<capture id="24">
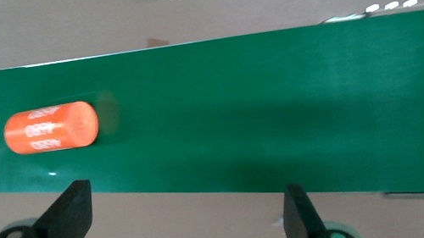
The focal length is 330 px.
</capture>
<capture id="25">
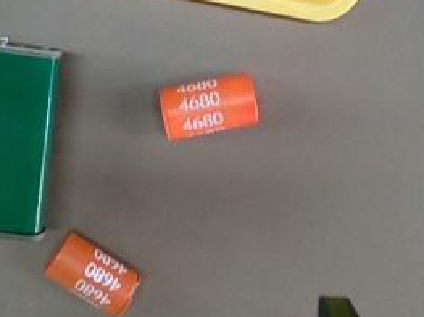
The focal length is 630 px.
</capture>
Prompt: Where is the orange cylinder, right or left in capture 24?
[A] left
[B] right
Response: A

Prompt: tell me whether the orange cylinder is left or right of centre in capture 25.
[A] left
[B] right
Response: A

